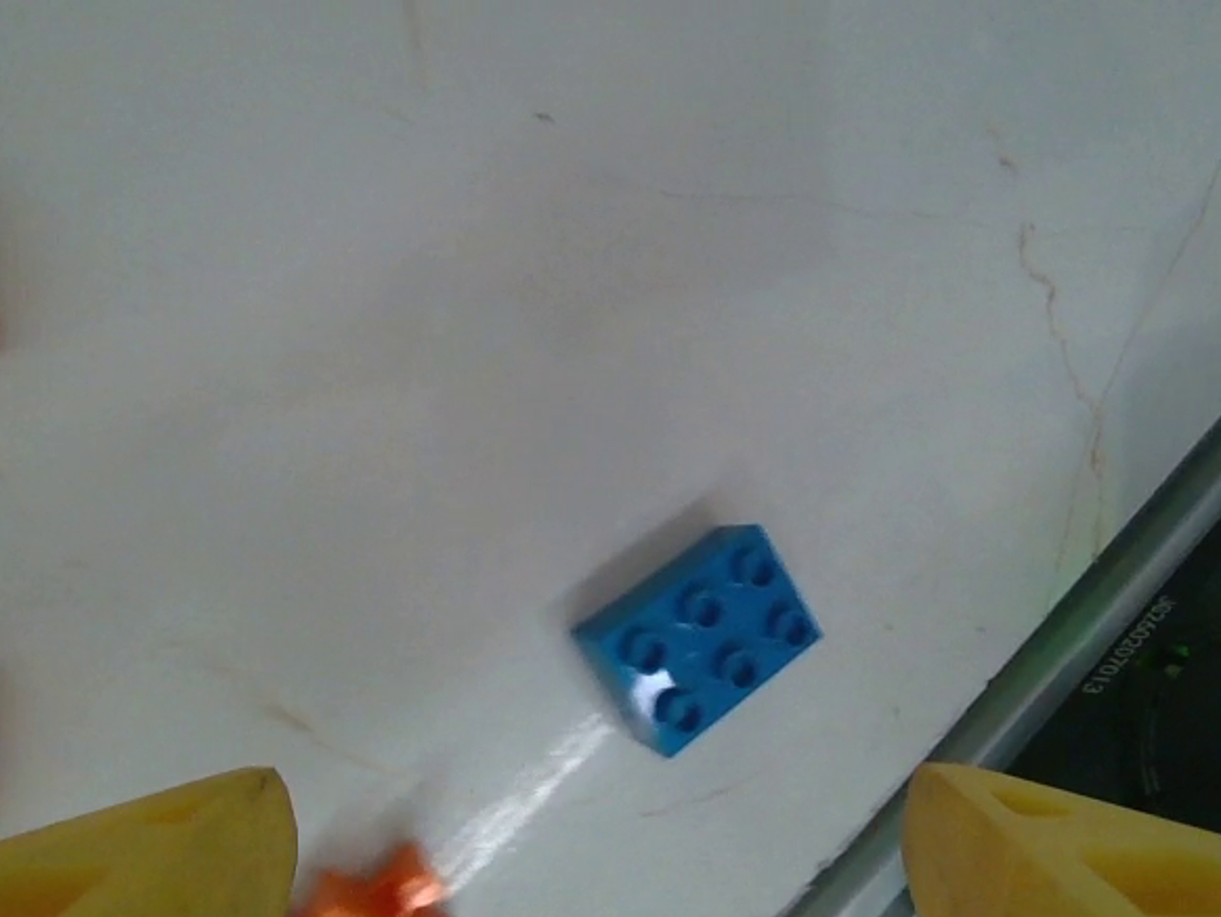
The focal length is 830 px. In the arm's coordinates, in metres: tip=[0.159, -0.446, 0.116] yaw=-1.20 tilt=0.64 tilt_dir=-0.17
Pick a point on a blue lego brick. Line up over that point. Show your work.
Blue lego brick: pixel (716, 624)
Spot straight below the gripper: (443, 700)
Gap right in the image ≈ 0.055 m
Gap up in the image ≈ 0.016 m
Image right, in the arm's axes = (cos(yaw), sin(yaw)) = (cos(-1.20), sin(-1.20)) = (0.362, -0.932)
Image up, in the arm's axes = (-sin(yaw), cos(yaw)) = (0.932, 0.362)
Move = gap right × image right + gap up × image up = 0.055 × (0.362, -0.932) + 0.016 × (0.932, 0.362) = (0.035, -0.045) m
Goal = tip + move = (0.159, -0.446) + (0.035, -0.045) = (0.194, -0.491) m
Distance to move = √(0.035² + (-0.045)²) = 0.057 m
Lined up to begin with (within 0.02 m)? 0.057 ≥ 0.02, so no
